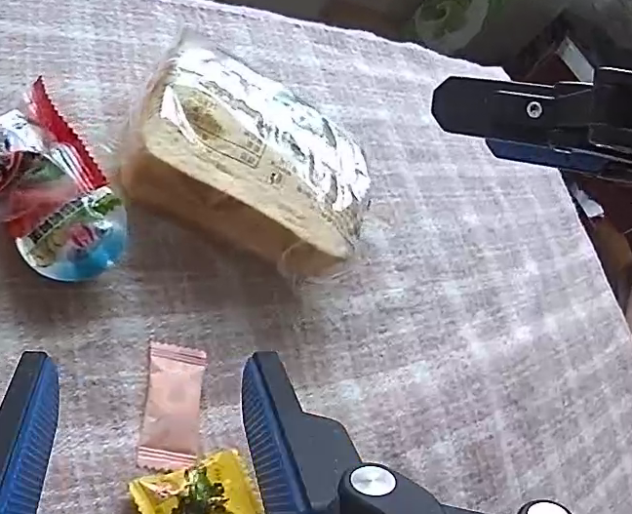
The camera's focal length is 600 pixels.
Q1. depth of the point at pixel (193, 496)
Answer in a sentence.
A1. The z-distance from the camera to the point at pixel (193, 496) is 7.4 in.

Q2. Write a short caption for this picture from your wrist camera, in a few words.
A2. Packaged snacks on a tablecloth

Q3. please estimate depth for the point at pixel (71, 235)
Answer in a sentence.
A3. Seen from the camera, the point at pixel (71, 235) lies at a depth of 7.7 in.

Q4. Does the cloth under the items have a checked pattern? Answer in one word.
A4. Yes

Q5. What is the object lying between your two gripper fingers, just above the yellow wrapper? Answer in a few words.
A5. A small pink packet

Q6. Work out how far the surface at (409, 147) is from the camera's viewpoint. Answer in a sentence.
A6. The distance from the camera to the surface at (409, 147) is 14.8 in.

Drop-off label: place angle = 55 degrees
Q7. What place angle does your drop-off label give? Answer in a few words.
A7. 55 degrees

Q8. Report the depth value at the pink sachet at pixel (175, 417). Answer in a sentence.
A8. Measured from the camera, the pink sachet at pixel (175, 417) is 8.1 in away.

